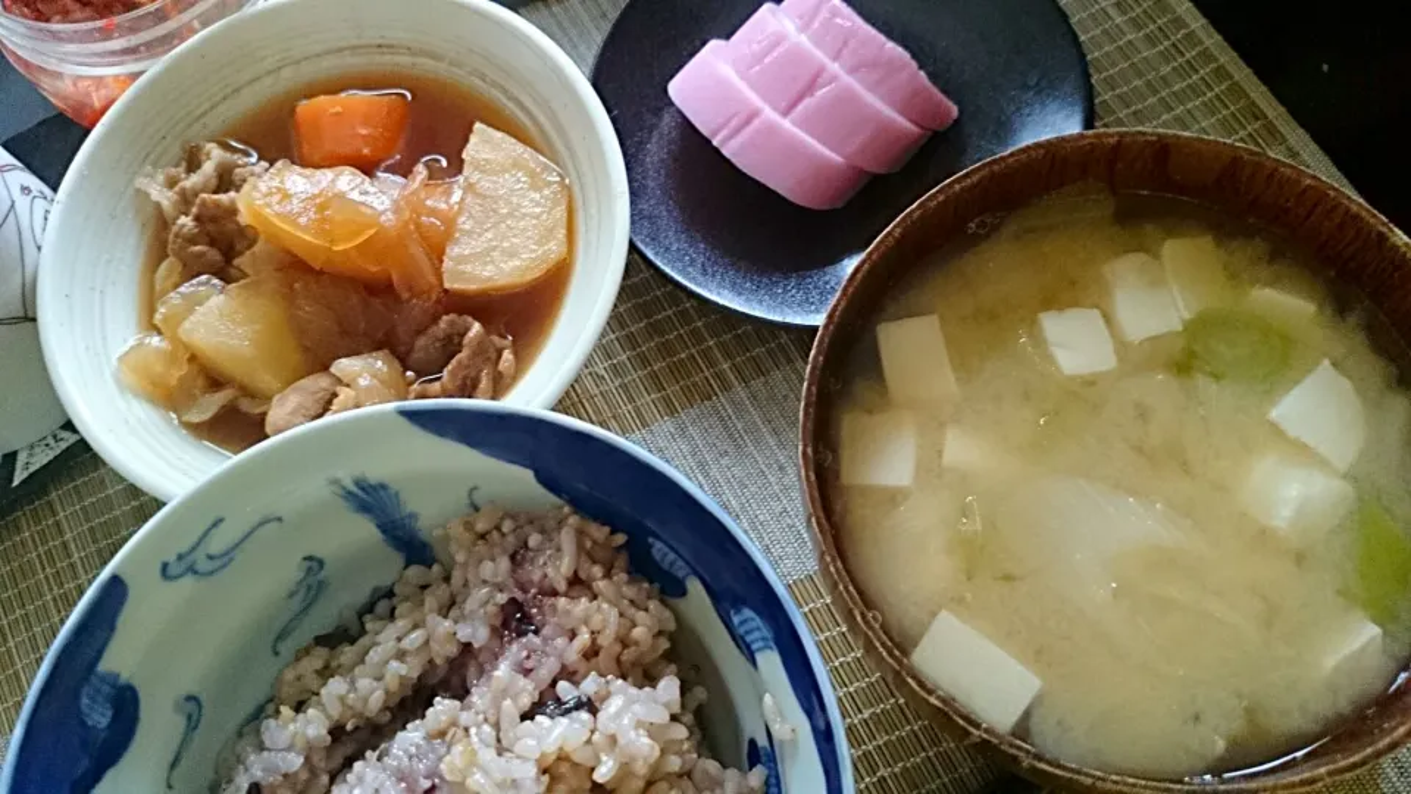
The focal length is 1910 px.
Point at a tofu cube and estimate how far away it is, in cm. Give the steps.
Location: (975, 672)
Opposite edges: (926, 634), (1025, 710)
Size in the image = √((1025 - 926)² + (710 - 634)²) = 125 px
Real size ≈ 2.1 cm
Depth = focal length · real size / size in the image = 1910 · 2.1 / 125 = 32.1 cm
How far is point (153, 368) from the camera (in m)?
0.36
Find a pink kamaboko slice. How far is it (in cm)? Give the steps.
Location: (759, 134)
Opposite edges: (681, 69), (845, 202)
Size in the image = √((845 - 681)² + (202 - 69)²) = 211 px
Real size ≈ 4.3 cm
Depth = focal length · real size / size in the image = 1910 · 4.3 / 211 = 38.9 cm
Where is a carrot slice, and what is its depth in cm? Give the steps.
Location: (350, 128)
Opposite edges: (294, 137), (406, 121)
Size in the image = √((406 - 294)² + (137 - 121)²) = 113 px
Real size ≈ 2.3 cm
Depth = focal length · real size / size in the image = 1910 · 2.3 / 113 = 38.9 cm
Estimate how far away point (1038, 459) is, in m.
0.33
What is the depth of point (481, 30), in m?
0.38
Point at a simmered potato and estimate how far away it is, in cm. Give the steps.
Location: (506, 218)
Opposite edges: (494, 291), (518, 141)
Size in the image = √((518 - 494)² + (291 - 141)²) = 152 px
Real size ≈ 3.0 cm
Depth = focal length · real size / size in the image = 1910 · 3.0 / 152 = 37.7 cm
